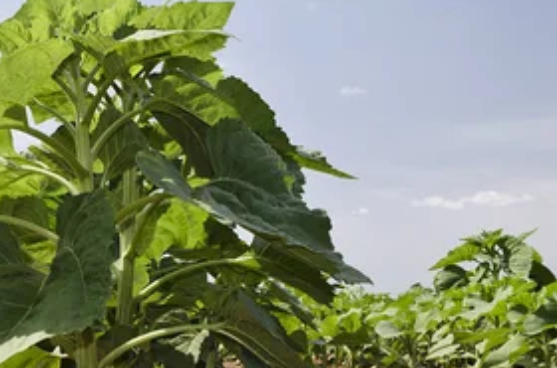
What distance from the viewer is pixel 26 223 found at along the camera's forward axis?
226 centimetres

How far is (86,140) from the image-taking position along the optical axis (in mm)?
2415

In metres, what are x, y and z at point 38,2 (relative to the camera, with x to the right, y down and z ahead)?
(-0.70, -0.53, 2.55)

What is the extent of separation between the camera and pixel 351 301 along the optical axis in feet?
27.3

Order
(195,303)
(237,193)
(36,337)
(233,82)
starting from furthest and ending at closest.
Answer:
(195,303), (233,82), (237,193), (36,337)

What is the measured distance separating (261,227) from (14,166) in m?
0.87

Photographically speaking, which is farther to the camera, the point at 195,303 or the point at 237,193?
the point at 195,303

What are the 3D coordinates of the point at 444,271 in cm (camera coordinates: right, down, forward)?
(158, 84, 843)

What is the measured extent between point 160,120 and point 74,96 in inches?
9.8

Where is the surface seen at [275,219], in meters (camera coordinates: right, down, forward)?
(-0.01, 0.08, 1.99)

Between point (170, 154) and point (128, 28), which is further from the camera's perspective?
point (170, 154)

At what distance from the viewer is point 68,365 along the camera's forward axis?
298cm

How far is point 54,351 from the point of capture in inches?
101

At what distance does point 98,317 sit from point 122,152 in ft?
2.21

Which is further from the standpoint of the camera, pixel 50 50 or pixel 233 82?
pixel 233 82

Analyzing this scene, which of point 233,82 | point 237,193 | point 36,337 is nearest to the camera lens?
point 36,337

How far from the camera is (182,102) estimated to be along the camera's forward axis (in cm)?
250

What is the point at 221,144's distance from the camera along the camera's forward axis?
85.5 inches

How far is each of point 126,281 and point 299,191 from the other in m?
0.56

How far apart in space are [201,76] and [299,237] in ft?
2.69

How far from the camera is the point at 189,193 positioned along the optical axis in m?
1.88

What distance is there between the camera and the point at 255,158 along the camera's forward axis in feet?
7.06

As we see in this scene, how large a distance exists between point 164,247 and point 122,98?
60 centimetres
